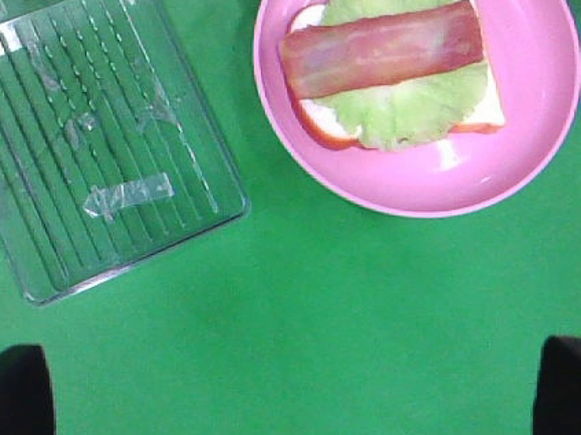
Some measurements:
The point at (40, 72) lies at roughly 43.0 centimetres from the camera.
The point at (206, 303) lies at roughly 42.4 centimetres from the camera.
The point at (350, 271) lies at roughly 43.7 centimetres from the camera.
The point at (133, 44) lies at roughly 43.7 centimetres from the camera.
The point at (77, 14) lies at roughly 43.7 centimetres from the camera.
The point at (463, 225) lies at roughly 44.8 centimetres from the camera.
